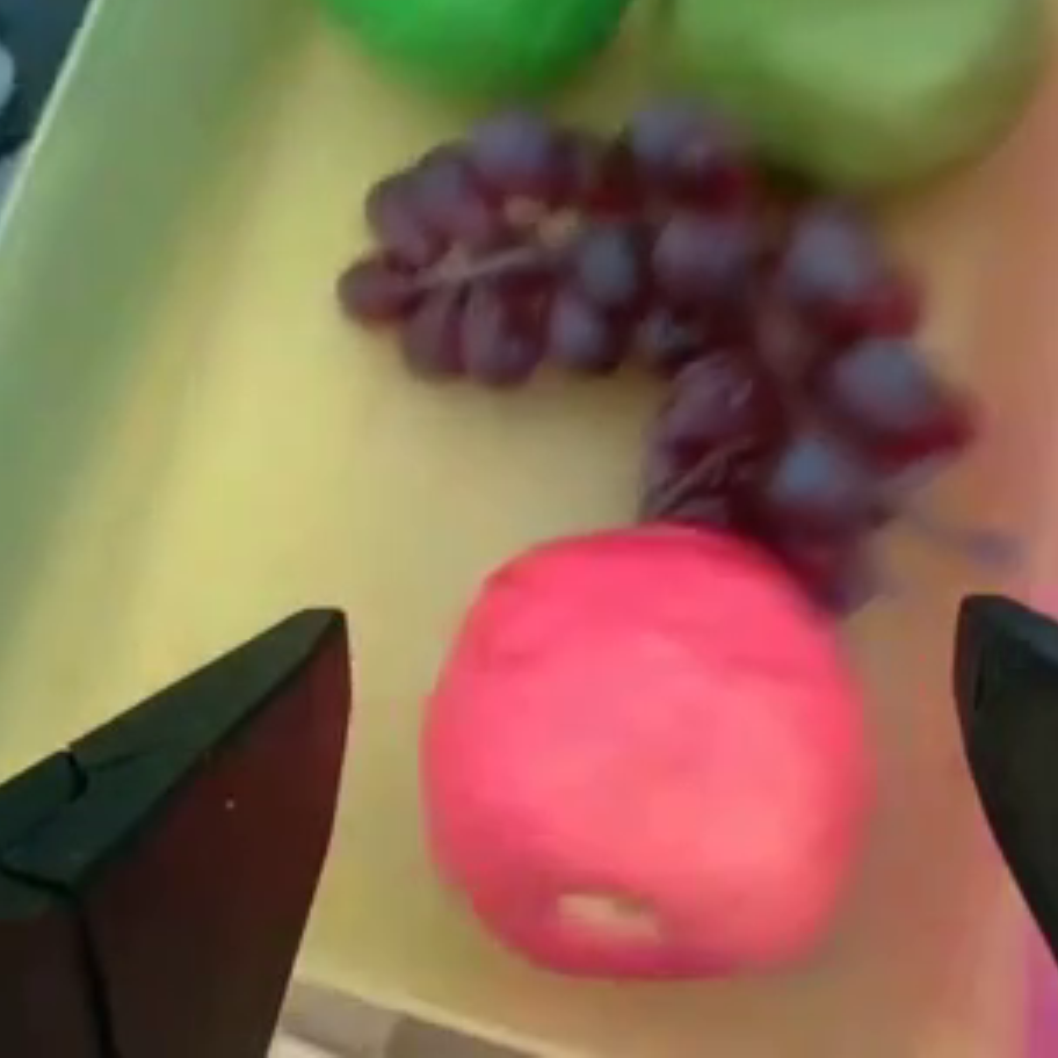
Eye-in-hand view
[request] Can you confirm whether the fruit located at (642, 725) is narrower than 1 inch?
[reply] no
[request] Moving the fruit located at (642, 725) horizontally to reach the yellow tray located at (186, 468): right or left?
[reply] left
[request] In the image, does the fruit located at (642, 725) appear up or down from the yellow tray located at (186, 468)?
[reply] down
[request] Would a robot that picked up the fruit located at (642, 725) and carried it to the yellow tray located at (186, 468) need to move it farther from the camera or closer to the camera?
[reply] farther
